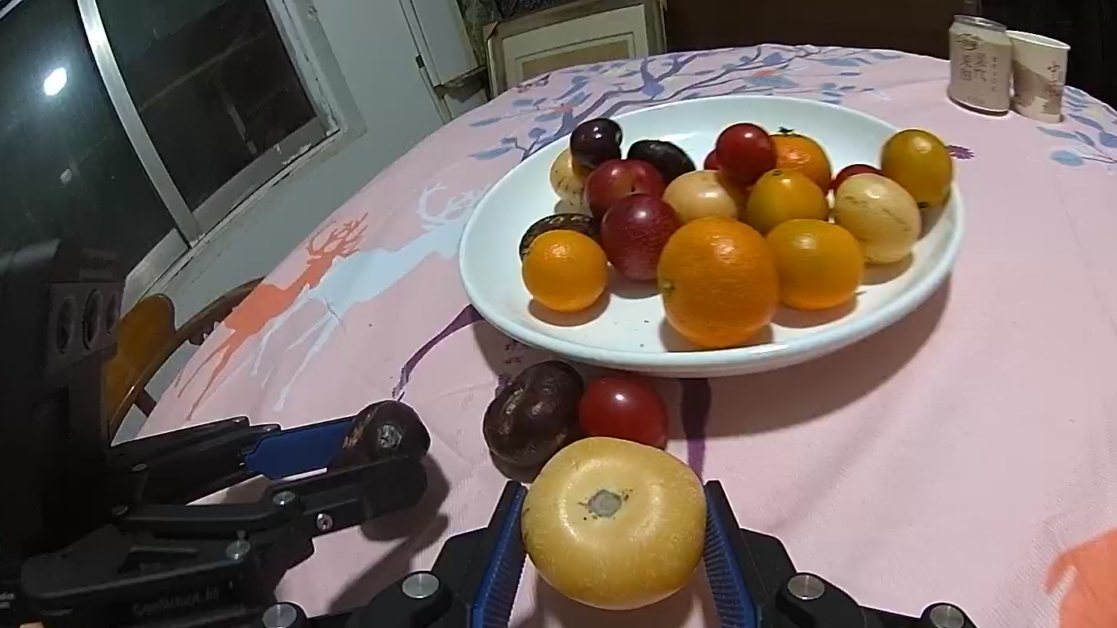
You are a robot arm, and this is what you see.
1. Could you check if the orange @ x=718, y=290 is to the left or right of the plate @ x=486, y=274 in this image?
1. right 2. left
1.
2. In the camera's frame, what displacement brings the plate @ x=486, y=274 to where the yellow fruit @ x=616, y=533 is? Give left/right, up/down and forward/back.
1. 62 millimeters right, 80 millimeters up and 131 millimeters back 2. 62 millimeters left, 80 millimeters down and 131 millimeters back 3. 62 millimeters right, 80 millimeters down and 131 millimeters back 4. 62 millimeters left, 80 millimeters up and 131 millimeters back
3.
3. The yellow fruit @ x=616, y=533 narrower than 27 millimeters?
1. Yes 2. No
2.
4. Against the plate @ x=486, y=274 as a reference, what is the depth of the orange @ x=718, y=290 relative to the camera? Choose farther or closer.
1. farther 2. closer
2.
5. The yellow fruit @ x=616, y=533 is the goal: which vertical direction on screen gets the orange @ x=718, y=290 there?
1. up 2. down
2.
